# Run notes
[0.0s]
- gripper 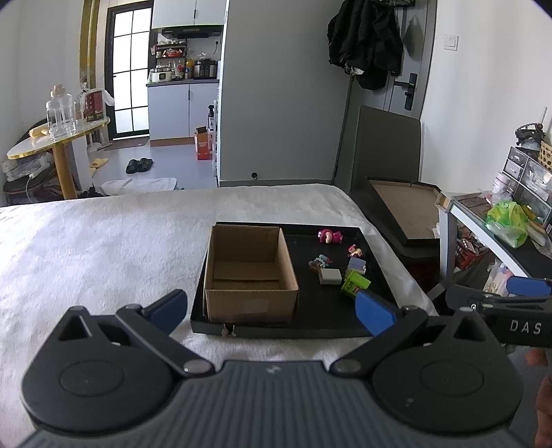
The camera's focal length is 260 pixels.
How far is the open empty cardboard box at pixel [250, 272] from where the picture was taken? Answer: About 53.4 cm.
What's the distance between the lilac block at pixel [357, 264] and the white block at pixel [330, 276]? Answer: About 6.8 cm.
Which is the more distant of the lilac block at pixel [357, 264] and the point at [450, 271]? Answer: The point at [450, 271].
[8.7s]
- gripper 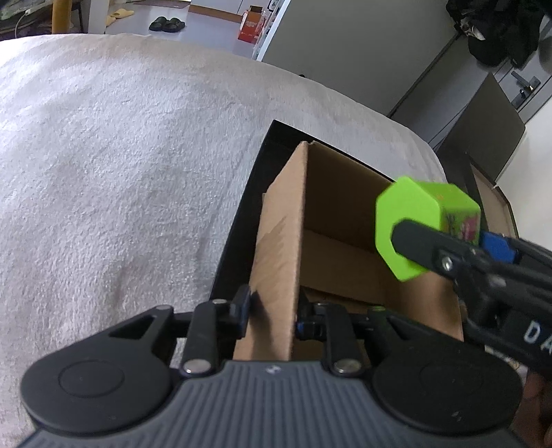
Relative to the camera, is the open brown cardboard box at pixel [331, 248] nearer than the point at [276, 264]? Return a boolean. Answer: False
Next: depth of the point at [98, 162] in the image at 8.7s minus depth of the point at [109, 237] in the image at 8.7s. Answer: About 3.1 cm.
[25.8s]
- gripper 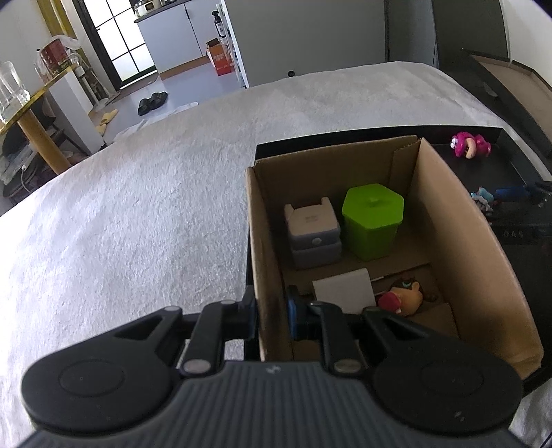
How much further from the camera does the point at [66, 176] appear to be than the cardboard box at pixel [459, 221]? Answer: About 33.8 cm.
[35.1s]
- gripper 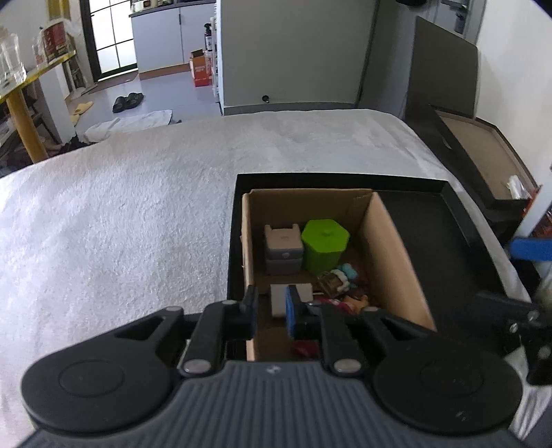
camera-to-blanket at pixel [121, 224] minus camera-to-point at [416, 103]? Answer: About -28.3 cm.
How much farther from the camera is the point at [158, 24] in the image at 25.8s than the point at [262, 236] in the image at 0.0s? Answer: 103.5 cm.
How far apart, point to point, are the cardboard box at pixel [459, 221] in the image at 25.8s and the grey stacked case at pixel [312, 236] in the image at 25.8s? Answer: About 11.1 cm.
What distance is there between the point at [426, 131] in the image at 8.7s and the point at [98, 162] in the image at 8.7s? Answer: About 146.3 cm.
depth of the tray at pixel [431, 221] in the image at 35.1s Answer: About 37.5 cm.
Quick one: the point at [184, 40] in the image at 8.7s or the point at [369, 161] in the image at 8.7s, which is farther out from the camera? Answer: The point at [184, 40] in the image at 8.7s.
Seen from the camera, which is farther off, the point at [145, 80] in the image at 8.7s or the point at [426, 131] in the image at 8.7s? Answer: The point at [426, 131] in the image at 8.7s.
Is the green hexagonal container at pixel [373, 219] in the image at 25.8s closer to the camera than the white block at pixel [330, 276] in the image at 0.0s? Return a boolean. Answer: True
